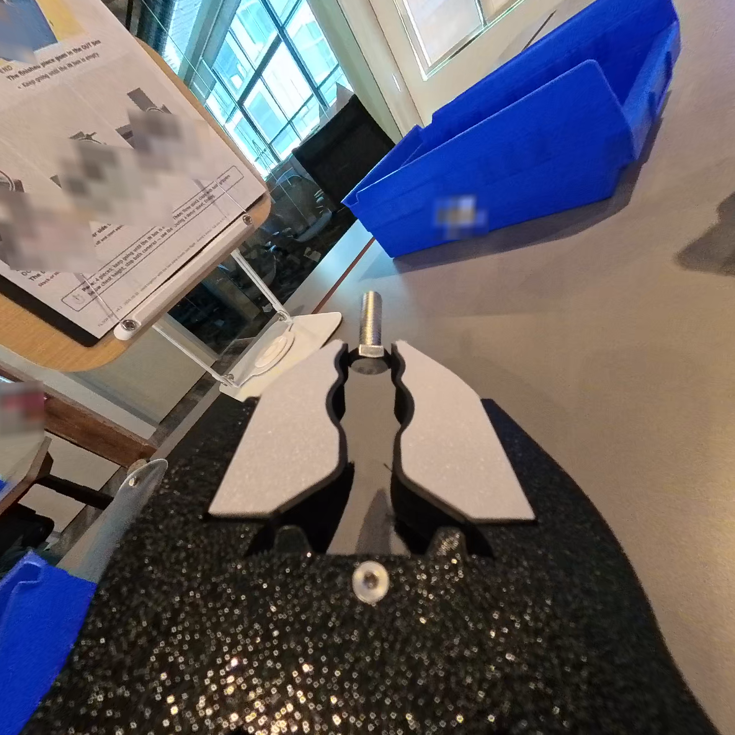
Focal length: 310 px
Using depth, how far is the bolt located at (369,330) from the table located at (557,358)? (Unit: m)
Roughly 0.130m in a straight line.
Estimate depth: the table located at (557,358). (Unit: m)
Its depth is about 0.190m.
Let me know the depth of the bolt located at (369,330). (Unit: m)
Roughly 0.132m from the viewpoint.
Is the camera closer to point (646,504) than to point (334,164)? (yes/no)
Yes.
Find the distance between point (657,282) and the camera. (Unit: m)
Around 0.184m.
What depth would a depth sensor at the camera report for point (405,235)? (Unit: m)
The depth is 0.405m.
